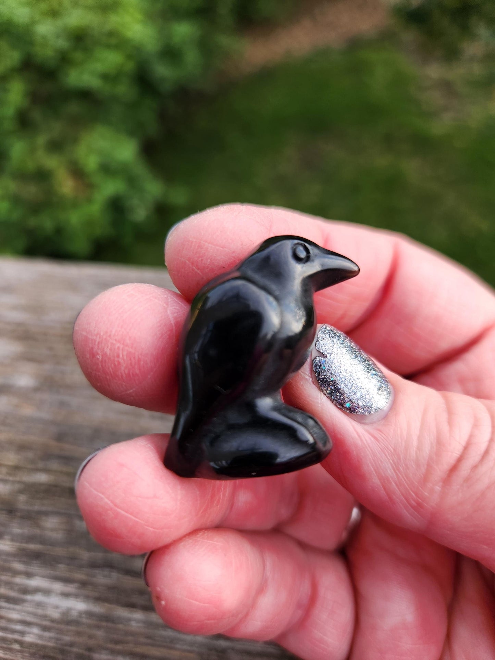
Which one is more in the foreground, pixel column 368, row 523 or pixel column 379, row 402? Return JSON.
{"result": "pixel column 379, row 402"}

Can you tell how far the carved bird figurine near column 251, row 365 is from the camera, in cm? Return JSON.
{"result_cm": 10.6}

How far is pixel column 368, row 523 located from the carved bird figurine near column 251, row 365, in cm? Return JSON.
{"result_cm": 5.7}

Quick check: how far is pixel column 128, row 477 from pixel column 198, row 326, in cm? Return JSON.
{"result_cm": 2.7}

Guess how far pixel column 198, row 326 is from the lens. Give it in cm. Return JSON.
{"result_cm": 10.8}

